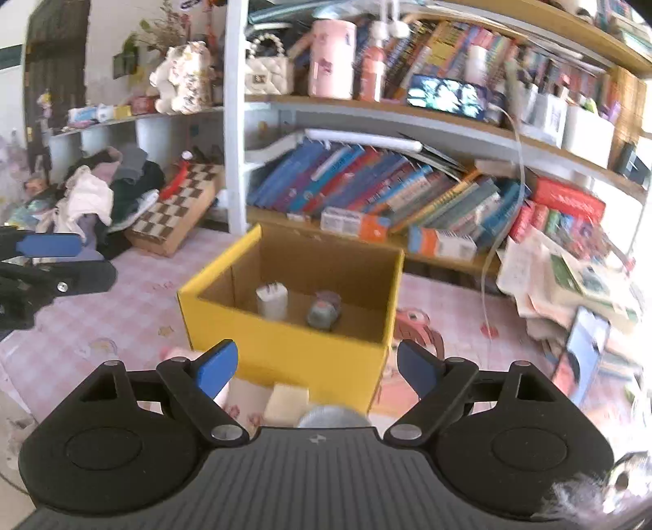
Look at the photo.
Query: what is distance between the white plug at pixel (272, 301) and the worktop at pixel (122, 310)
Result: Close to 10.9 inches.
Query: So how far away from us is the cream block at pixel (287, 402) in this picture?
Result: 12.2 inches.
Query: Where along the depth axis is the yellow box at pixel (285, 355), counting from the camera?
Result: That's 12.1 inches.
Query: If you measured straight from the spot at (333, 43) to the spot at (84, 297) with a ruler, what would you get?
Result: Estimated: 26.5 inches.
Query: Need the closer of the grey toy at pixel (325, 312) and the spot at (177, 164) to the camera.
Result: The grey toy at pixel (325, 312) sits closer.
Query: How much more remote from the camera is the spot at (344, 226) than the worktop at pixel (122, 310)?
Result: My estimate is 7.7 inches.
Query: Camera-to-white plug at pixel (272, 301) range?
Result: About 17.2 inches.
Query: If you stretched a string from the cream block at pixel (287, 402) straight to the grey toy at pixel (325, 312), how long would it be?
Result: Best guess: 6.1 inches.
